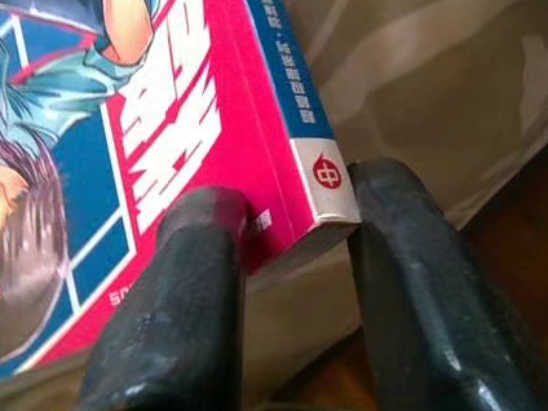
Query: Is point 76,47 at less than 100mm from the camera? Yes or no?
Result: No.
Query: Tell me the distance from the camera to point 433,22.
Result: 141mm.
Query: Where along the depth axis is the comic book at pixel 73,116, counting from the camera?
Result: 163mm.
Query: Between point 12,48 and the comic book at pixel 73,116, what's the distance?
Result: 38mm.
Query: How far away does point 230,92 sit from the point where this was shot?
Result: 122mm.
Query: Give the depth of point 379,115 relative to the camera.
Result: 147mm.
